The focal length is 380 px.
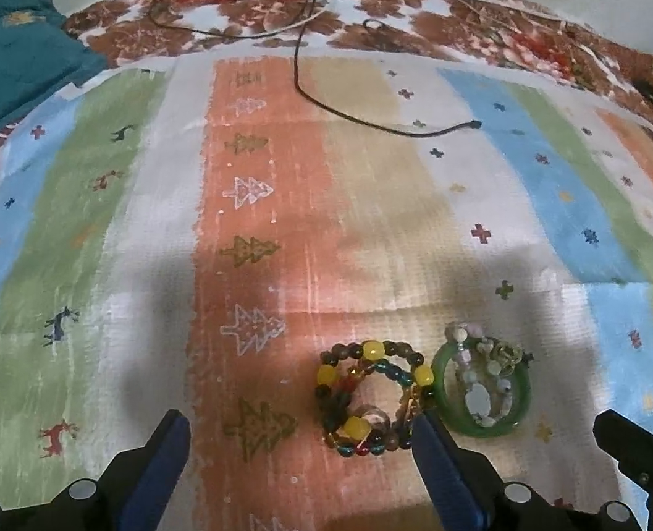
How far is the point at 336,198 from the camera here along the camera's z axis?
0.316 m

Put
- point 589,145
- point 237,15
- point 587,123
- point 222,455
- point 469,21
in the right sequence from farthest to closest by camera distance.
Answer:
1. point 469,21
2. point 237,15
3. point 587,123
4. point 589,145
5. point 222,455

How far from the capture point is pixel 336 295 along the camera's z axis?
26.0cm

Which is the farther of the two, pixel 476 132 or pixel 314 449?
pixel 476 132

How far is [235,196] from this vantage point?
30.8cm

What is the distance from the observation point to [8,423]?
6.97 inches

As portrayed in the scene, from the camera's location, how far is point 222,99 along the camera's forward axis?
1.301ft

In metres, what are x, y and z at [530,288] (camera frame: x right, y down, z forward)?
(0.165, 0.013, 0.275)

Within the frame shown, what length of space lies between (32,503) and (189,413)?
5.11 inches

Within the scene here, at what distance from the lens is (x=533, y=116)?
464mm

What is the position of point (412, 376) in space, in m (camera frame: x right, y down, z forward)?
(0.056, 0.070, 0.232)

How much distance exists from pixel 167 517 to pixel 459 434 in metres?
0.181

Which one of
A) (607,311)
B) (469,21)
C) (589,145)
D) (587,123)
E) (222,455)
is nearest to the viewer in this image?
(222,455)

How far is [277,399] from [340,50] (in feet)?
1.639

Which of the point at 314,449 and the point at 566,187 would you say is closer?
the point at 314,449

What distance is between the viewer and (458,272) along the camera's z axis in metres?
0.279

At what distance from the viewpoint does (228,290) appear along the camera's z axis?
25.3 centimetres

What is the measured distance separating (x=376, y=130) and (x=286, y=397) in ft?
0.939

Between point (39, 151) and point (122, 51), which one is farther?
point (122, 51)

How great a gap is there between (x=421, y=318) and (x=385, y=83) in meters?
0.332

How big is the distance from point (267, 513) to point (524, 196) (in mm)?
354

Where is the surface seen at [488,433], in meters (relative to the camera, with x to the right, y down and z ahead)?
(0.107, 0.104, 0.211)

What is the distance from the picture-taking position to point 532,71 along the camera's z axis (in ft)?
1.919
